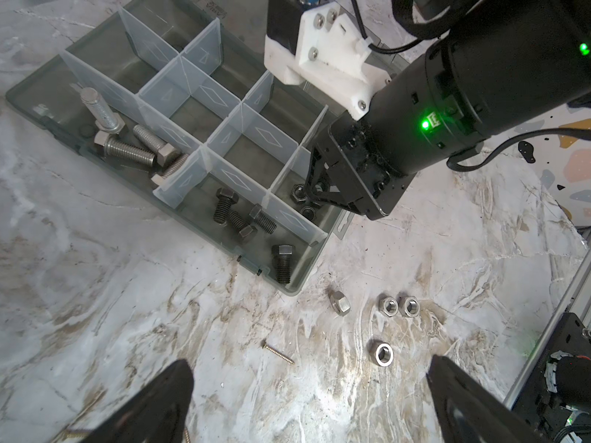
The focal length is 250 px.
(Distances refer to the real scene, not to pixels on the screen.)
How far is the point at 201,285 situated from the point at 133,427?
212 mm

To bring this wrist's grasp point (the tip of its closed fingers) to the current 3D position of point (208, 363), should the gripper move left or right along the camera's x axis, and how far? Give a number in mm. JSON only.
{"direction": "left", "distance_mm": 92}

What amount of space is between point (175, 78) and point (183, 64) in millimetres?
16

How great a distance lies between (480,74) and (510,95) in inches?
0.60

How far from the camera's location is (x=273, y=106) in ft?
1.12

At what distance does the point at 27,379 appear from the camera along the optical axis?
0.735 ft

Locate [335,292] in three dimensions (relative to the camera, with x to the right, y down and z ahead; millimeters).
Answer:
(48, 78, 284)

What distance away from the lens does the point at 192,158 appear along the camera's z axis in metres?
0.24

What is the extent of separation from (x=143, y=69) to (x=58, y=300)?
0.25 meters

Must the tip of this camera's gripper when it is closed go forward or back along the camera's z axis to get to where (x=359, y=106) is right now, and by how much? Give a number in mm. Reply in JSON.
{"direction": "forward", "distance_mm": 66}

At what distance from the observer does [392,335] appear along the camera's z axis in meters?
0.30

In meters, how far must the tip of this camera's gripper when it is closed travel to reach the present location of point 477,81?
0.14

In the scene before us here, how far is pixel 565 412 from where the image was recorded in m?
0.31

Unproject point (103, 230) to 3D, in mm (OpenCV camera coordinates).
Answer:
(-190, 9, 265)

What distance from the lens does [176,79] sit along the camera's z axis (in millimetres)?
279

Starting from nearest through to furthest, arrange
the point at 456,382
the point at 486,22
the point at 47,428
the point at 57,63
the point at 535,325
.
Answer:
the point at 456,382 → the point at 486,22 → the point at 47,428 → the point at 57,63 → the point at 535,325

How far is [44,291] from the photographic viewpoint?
243 millimetres

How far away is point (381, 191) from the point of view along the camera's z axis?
6.30 inches

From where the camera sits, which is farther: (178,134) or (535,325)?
(535,325)

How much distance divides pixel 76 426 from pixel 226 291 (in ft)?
0.51

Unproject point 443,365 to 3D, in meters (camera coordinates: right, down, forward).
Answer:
(0.051, 0.046, 0.080)

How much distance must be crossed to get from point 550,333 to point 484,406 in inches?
18.41

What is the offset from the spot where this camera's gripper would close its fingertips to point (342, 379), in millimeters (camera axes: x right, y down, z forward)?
(48, 114, 183)

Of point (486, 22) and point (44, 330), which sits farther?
point (44, 330)

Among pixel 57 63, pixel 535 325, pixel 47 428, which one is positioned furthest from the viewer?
pixel 535 325

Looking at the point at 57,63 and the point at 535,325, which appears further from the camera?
the point at 535,325

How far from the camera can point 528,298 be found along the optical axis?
358 millimetres
